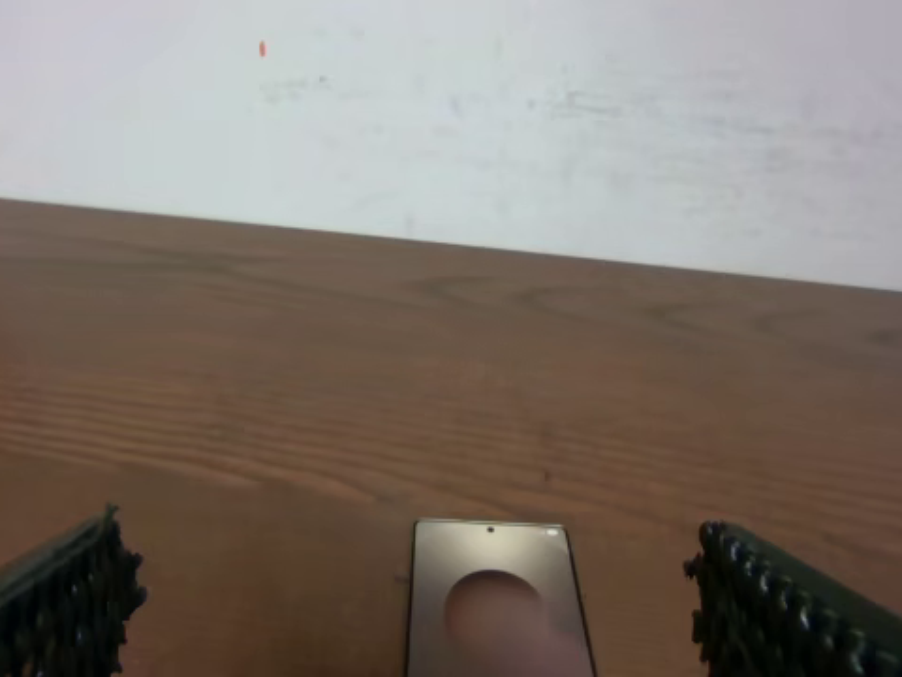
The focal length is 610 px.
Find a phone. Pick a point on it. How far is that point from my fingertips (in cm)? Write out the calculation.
Where the fingertips would meet: pixel (423, 555), depth ≈ 9.5 cm
Phone: pixel (497, 627), depth ≈ 26.3 cm
Ahead = object depth - fingertip depth = 26.3 - 9.5 = 16.8 cm
Right of the fingertips ≈ 3.0 cm
Down from the fingertips ≈ 9.1 cm
Straight-line distance = √(ahead² + right² + down²) = √(16.8² + 3.0² + 9.1²) = 19.3 cm
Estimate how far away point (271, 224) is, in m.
0.614
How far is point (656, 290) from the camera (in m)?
0.560
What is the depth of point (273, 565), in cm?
28.1
